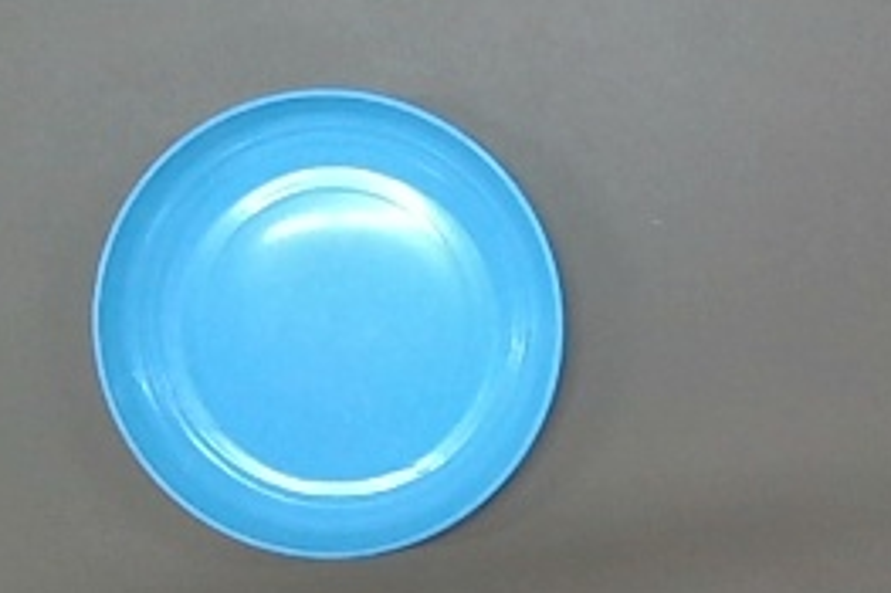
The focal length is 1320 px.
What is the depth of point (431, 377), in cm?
57.1
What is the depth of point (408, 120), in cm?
55.0
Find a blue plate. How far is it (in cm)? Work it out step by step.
Position in the image: (330, 320)
Edge pixels: (93, 323), (564, 323)
Size in pixels = 564 - 93 = 471 px
Real size ≈ 19.8 cm
Depth = focal length × real size / size in pixels = 1320 × 19.8 / 471 = 55.5 cm
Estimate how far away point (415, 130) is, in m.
0.55
